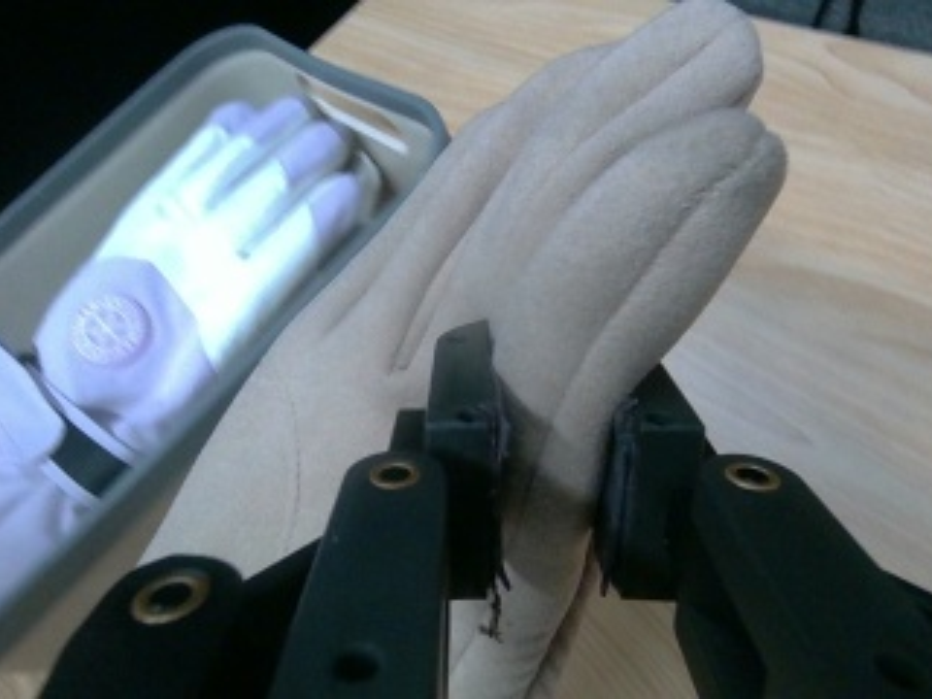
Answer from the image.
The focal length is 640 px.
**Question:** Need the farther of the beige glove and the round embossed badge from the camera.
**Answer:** the round embossed badge

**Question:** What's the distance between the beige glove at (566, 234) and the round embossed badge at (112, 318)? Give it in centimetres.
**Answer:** 23.8 centimetres

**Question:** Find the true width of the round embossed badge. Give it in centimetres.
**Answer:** 2.9 centimetres

